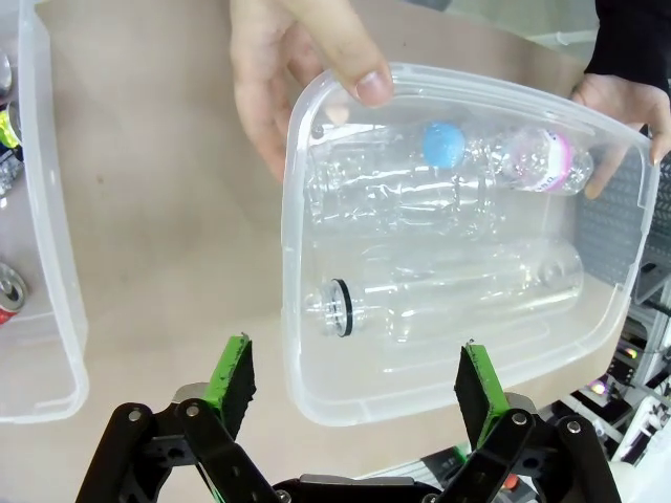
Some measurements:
Prompt: Please tell me whether the spot at column 398, row 486 or the spot at column 402, row 39 is farther from the camera.
Response: the spot at column 402, row 39

Prompt: Judging by depth only, is the spot at column 246, row 282 nearer to the viewer than the spot at column 132, row 129? Yes or no?
Response: no

Prompt: Please report the distance between the lens and the spot at column 38, row 157. Use inches.
Response: 7.4 inches

Prompt: What depth does the camera see the spot at column 266, row 406 at in inches?
Response: 15.6 inches

Prompt: Compute the depth of the spot at column 111, row 63 in camera coordinates. Use inches.
Response: 9.9 inches

Prompt: In the actual world, the spot at column 38, row 157 is how far from the spot at column 111, row 63 in inches?
Response: 4.6 inches

